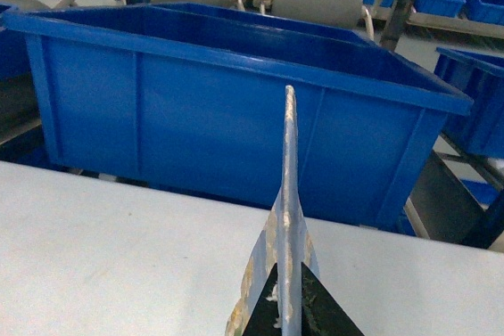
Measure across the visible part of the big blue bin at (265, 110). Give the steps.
Actual span ≈ 42.9 cm
Opposite edges: (31, 63), (432, 145)
Apparent span = √((432 − 31)² + (145 − 63)²) = 409 px
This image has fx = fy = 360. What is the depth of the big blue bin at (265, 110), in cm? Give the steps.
Depth = focal length × actual span ÷ apparent span = 360 × 42.9 ÷ 409 = 37.8 cm
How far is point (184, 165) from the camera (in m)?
0.412
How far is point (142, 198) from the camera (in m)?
0.348
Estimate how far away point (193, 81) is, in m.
0.359
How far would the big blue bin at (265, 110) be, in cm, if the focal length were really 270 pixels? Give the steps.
Depth = focal length × actual span ÷ apparent span = 270 × 42.9 ÷ 409 = 28.3 cm
